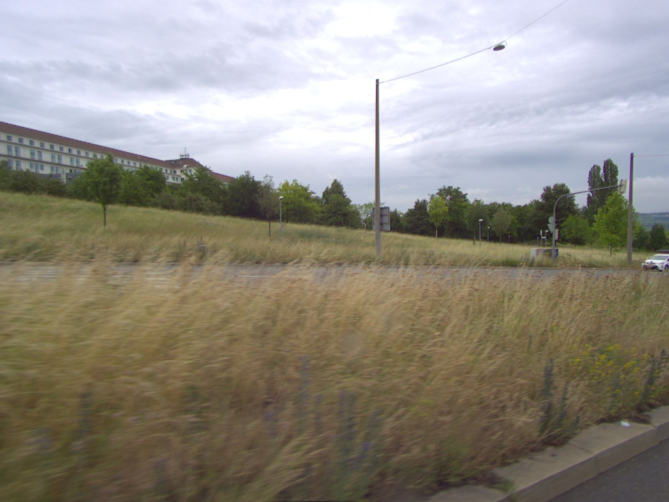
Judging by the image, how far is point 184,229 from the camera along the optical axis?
33329 millimetres

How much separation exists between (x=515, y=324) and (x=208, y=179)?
2854 inches

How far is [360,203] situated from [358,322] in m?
40.9

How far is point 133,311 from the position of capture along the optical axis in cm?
331

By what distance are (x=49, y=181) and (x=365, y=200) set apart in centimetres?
3797

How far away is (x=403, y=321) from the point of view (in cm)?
440

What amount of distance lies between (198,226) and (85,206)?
1105 cm

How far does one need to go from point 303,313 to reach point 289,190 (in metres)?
71.4

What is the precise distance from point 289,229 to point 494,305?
35.7 metres

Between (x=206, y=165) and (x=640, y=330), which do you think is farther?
(x=206, y=165)

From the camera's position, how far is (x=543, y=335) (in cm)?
471

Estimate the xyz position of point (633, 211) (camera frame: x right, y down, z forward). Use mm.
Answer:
(33968, -4382, 48424)

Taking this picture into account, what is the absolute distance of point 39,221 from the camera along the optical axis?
90.2 feet

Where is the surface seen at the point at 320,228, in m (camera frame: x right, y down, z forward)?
(-1.57, -2.43, 45.95)

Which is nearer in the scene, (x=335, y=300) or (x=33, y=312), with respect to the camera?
(x=33, y=312)

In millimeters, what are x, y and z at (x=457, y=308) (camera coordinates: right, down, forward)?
(1592, 720, 5426)

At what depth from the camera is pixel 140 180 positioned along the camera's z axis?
74.5 m

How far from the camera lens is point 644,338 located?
17.1ft

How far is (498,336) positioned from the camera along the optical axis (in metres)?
5.09

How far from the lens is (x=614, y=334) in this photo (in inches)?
204

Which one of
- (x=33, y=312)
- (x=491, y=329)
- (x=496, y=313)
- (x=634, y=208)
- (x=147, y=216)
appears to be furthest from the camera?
(x=634, y=208)

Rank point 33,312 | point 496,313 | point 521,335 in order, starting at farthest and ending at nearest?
point 496,313 → point 521,335 → point 33,312

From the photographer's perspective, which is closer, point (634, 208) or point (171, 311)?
point (171, 311)
